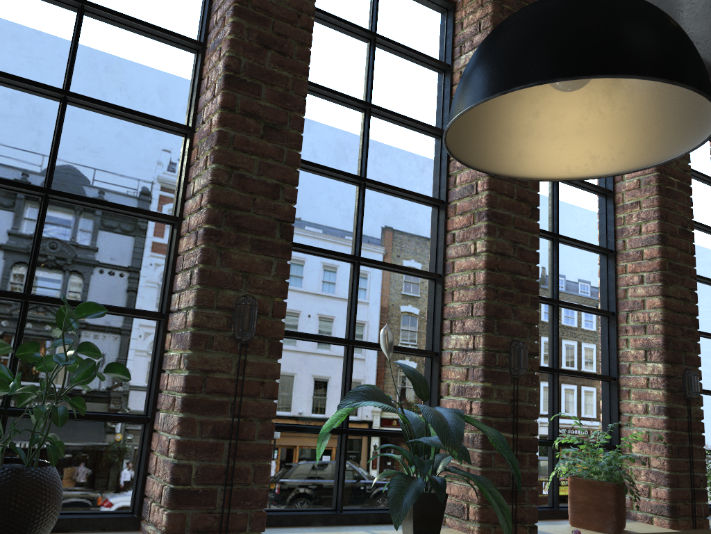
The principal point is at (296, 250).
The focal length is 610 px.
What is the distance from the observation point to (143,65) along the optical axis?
2.21m

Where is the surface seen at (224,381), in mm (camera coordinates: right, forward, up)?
(-222, 1876, -399)

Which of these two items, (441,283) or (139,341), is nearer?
(139,341)

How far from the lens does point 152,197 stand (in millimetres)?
2151

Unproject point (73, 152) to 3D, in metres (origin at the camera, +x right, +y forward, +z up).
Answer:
(-0.75, 2.04, 0.33)

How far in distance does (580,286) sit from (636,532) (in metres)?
1.17

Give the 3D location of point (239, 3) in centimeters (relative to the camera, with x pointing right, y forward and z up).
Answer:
(-20, 211, 85)

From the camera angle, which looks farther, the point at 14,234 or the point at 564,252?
the point at 564,252

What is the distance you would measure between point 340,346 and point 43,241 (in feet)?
3.85

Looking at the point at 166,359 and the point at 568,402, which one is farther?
the point at 568,402

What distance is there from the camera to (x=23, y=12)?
2031 millimetres

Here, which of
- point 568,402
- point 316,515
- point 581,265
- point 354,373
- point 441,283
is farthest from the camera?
point 581,265

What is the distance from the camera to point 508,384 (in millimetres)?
2459

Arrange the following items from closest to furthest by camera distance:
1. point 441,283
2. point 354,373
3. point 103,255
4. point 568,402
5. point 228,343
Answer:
point 228,343 → point 103,255 → point 354,373 → point 441,283 → point 568,402

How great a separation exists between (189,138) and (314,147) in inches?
21.9

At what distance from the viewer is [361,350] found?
2.49 m

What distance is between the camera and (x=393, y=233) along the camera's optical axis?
2657mm

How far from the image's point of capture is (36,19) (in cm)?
205

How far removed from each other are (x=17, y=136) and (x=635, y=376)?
304 centimetres

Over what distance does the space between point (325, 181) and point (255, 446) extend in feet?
3.68

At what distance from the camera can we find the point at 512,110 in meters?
1.54

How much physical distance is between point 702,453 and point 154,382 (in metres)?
2.74

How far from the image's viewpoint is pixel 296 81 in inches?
85.5
